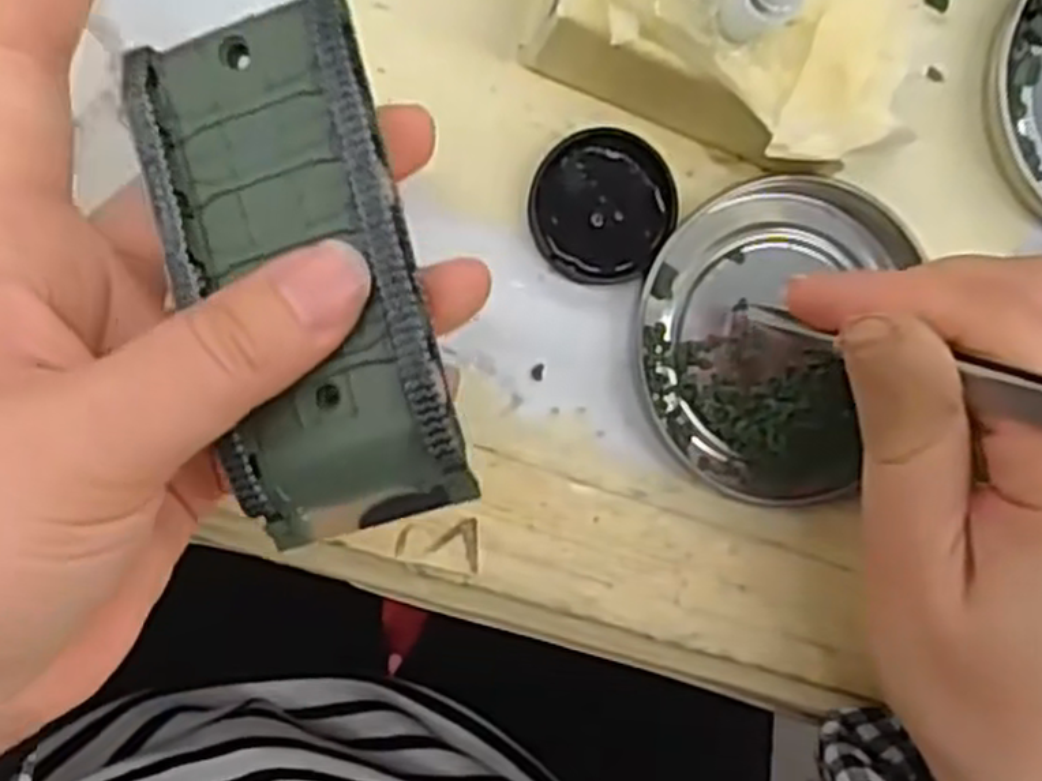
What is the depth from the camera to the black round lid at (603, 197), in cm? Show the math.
Edge pixels: (603, 127), (603, 286)
Actual size parallel to the image plane ≈ 3.9 cm
Size in pixels = 286 − 127 = 159 px
Focal length ≈ 1030 px
Distance = focal length × actual size / size in pixels = 1030 × 3.9 / 159 = 25.3 cm
